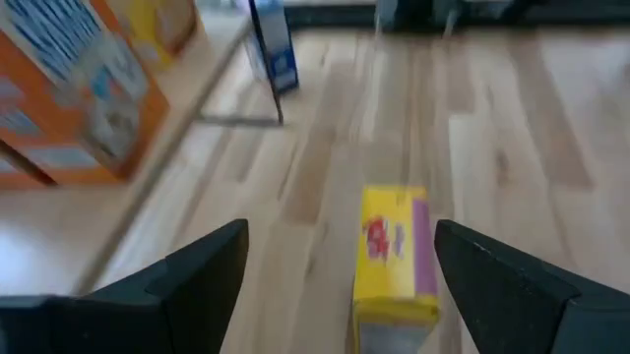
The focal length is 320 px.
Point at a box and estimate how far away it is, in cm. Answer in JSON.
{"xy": [395, 296], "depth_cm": 14.9}
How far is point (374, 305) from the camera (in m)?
0.15
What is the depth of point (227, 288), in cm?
8.7
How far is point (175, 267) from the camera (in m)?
0.07
